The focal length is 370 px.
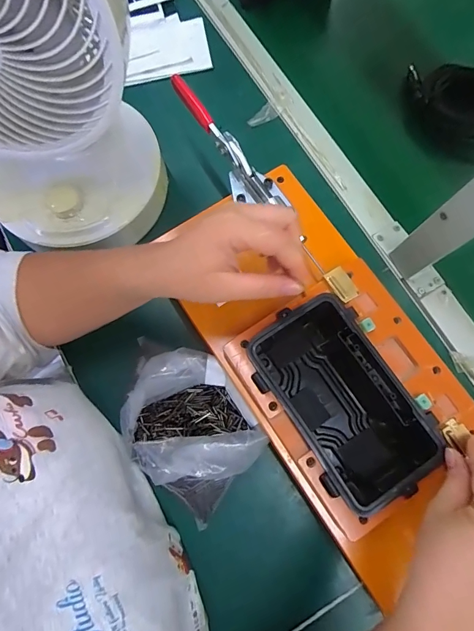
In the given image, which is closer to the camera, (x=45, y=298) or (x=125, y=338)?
(x=45, y=298)

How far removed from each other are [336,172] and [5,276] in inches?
15.93

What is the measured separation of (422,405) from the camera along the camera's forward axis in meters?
0.323

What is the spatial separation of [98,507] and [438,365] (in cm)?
31.1

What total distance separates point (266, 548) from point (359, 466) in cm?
13.7

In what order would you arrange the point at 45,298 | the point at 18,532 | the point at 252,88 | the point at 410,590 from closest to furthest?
the point at 18,532, the point at 410,590, the point at 45,298, the point at 252,88

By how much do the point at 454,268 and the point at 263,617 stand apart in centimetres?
71.2

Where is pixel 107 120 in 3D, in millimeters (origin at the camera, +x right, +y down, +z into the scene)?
(-118, -178, 340)

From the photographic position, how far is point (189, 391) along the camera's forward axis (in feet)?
1.334

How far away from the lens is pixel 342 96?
0.654 m

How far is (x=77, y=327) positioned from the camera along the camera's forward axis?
1.224 ft

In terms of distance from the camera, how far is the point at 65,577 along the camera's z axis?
24.8cm

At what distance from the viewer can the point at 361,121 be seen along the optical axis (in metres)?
0.665

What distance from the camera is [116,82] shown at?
1.012 feet

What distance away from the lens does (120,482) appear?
32.9 centimetres

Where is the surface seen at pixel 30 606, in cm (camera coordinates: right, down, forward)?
(-12.3, 17.4, 22.4)

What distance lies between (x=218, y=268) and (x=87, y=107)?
0.637 feet

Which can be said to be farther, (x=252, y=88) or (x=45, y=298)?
(x=252, y=88)

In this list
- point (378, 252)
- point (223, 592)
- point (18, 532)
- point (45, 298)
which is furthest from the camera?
point (378, 252)

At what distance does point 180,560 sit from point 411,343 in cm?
29.1

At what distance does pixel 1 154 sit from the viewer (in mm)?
367

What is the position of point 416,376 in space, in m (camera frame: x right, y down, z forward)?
(0.161, 0.055, 0.336)

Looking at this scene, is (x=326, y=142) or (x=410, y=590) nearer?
(x=410, y=590)
